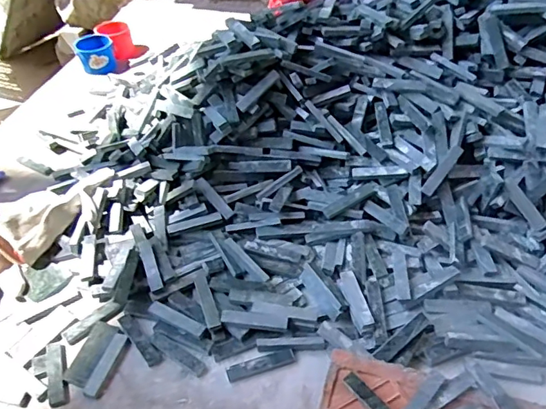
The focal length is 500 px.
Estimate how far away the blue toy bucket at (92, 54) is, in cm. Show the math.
Opposite edges: (75, 53), (114, 53)
Actual size: about 6.8 cm
Size in the image = 114 - 75 = 39 px
Distance from the camera = focal length * actual size / size in the image = 500 * 6.8 / 39 = 87.2 cm
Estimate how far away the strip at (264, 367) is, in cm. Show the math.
Opposite edges: (226, 376), (294, 353)
Actual size: about 6.5 cm
Size in the image = sqrt((294 - 226)^2 + (376 - 353)^2) = 72 px
Distance from the camera = focal length * actual size / size in the image = 500 * 6.5 / 72 = 45.1 cm
